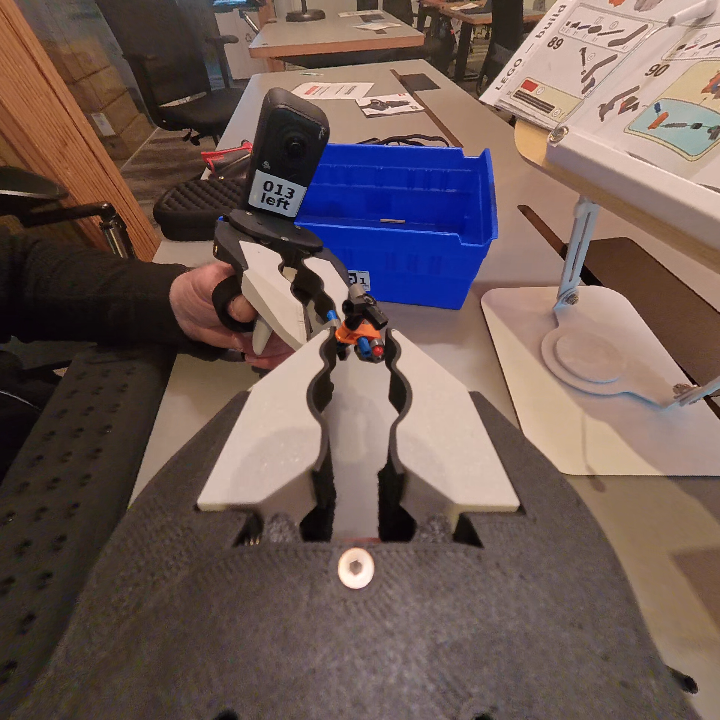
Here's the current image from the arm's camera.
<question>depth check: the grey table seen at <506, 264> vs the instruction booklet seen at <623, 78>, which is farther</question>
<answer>grey table</answer>
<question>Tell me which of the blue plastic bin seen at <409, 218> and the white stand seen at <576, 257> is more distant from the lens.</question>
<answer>blue plastic bin</answer>
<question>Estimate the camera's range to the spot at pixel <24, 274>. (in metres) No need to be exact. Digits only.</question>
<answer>0.29</answer>
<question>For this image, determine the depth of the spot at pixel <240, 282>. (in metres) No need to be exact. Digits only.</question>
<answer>0.18</answer>
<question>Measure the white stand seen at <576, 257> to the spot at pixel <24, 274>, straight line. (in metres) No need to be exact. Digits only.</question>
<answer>0.54</answer>
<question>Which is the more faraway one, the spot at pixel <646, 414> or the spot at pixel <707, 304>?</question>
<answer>spot at pixel <707, 304></answer>
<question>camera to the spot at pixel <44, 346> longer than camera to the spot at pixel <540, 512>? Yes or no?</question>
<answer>Yes</answer>
